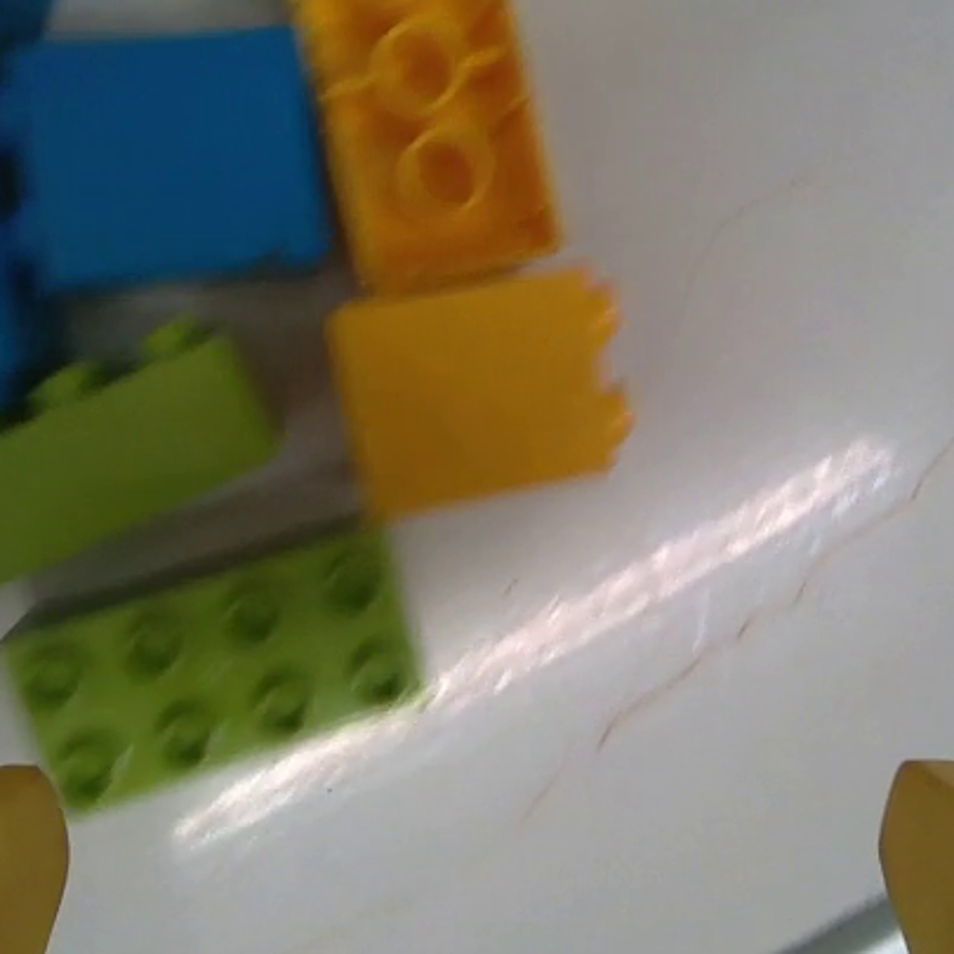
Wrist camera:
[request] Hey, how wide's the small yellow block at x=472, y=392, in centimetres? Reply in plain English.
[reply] The small yellow block at x=472, y=392 is approximately 3.8 cm in width.
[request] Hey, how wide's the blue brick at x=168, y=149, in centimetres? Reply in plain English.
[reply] The blue brick at x=168, y=149 is approximately 3.9 cm in width.
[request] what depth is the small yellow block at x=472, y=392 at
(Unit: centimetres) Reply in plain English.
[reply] The small yellow block at x=472, y=392 has a depth from the camera of 13.6 cm.
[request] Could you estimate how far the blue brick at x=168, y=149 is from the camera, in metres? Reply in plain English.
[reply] From the viewpoint of this photo, the blue brick at x=168, y=149 is 0.125 m away.
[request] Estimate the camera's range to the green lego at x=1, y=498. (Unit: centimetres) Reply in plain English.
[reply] The green lego at x=1, y=498 has a depth from the camera of 12.8 cm.
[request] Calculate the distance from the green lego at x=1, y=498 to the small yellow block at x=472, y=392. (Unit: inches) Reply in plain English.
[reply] The distance of the green lego at x=1, y=498 from the small yellow block at x=472, y=392 is about 2.7 in.
